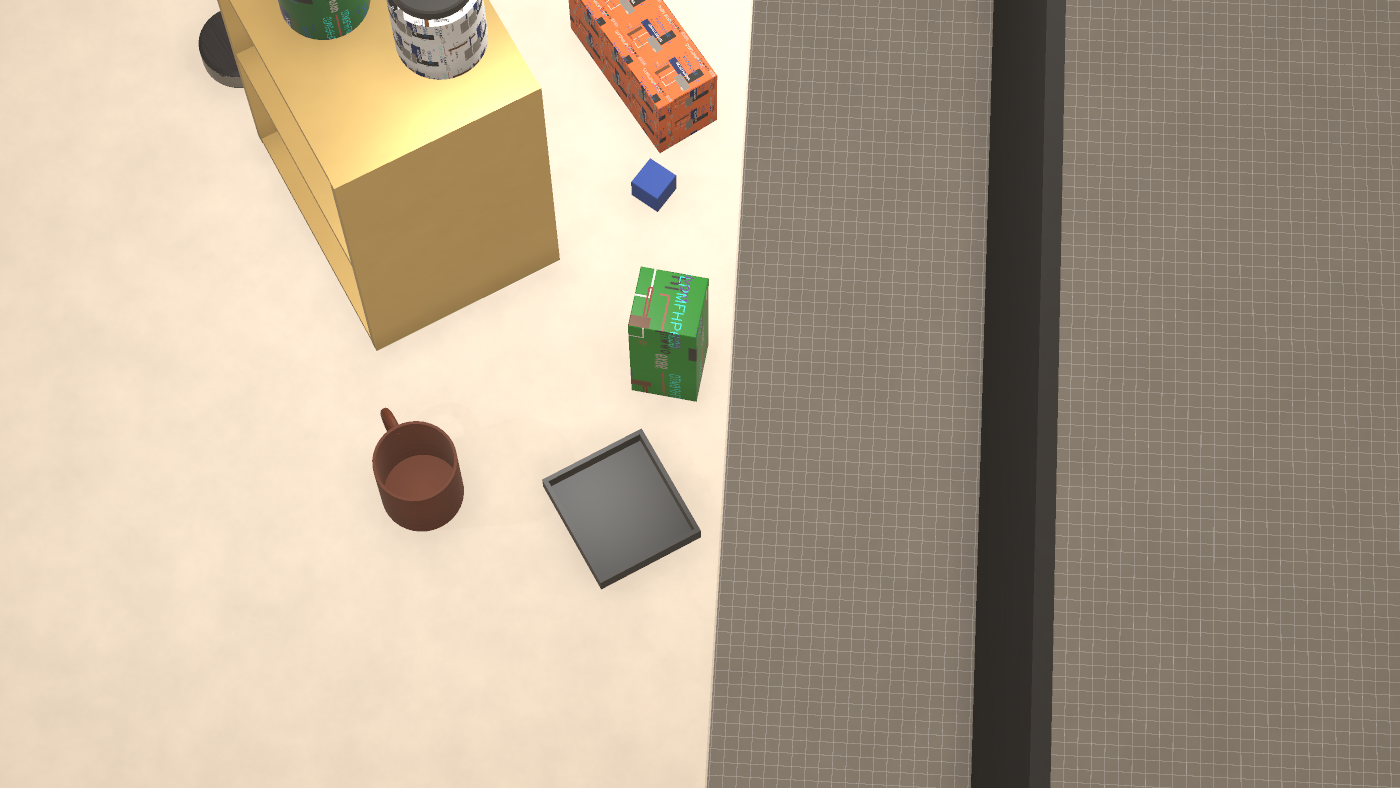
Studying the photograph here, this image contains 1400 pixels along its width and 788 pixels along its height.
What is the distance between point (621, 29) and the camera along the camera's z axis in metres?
3.34

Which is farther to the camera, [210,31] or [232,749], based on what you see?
[210,31]

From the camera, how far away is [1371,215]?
4098 mm

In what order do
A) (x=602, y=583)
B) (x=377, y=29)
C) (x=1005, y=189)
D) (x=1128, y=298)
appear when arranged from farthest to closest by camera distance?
(x=1128, y=298) > (x=1005, y=189) > (x=602, y=583) > (x=377, y=29)

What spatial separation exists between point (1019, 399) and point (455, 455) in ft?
2.08

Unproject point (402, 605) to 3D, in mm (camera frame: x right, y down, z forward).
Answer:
(-302, 215, 3226)

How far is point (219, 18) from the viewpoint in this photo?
134.81 inches

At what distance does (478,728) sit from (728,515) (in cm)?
83.6

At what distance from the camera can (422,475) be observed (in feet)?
10.73

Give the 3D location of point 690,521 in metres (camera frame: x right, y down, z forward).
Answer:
(-0.010, 0.130, 3.234)

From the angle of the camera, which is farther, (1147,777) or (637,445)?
(1147,777)

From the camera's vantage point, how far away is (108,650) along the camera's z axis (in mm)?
3209

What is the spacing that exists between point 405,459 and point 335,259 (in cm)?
23.6

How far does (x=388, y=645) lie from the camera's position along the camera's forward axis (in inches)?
126.41

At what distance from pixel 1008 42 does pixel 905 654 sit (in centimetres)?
75.9

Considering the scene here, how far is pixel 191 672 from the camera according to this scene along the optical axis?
320.1 centimetres

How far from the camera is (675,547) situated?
10.618ft
